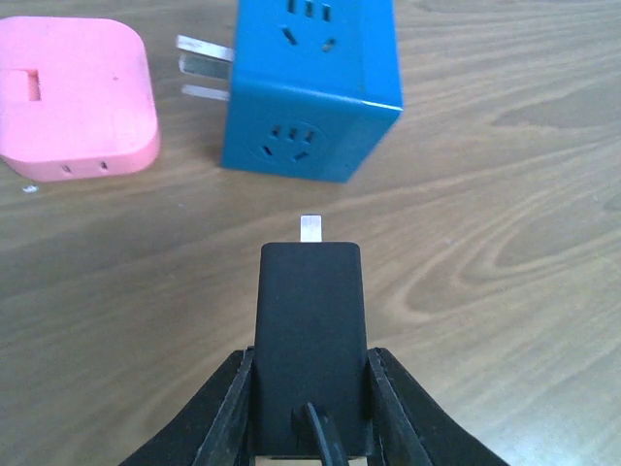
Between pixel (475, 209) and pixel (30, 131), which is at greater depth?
Pixel (475, 209)
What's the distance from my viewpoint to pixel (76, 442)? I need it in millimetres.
123 millimeters
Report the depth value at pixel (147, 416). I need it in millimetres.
131 millimeters
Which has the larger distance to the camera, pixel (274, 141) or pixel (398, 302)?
Pixel (398, 302)
